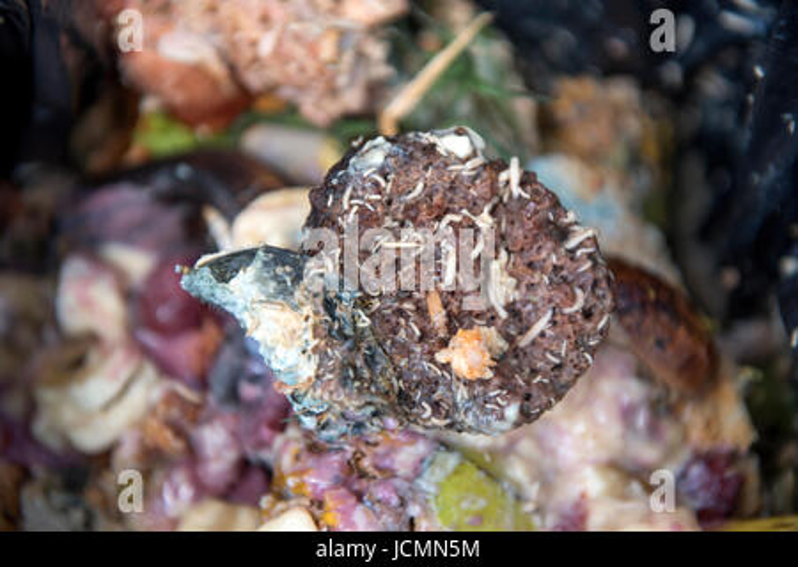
I want to know how far the yellow food scrap @ (474, 353) is from the camera. Roughly is fine.
Answer:
18 cm.
How much distance separates the camera from the rotting food scrap @ (428, 316)? Roughly is fine.
Answer:
19 cm.
What is the Euclidean distance between the rotting food scrap @ (428, 316) and point (578, 328)? Roughly is fine.
Answer:
3 cm.
Is it more than 40 cm from the camera to point (486, 447)?
Answer:
No.
Find the distance between point (430, 362) and the camera. Roughly is fine.
Answer:
19 cm.
How far off is point (220, 293) from whoever took this picture? Roughly is fine.
Answer:
19 cm.
Say the depth of point (578, 328). Roughly is fine.
Answer:
19 cm.
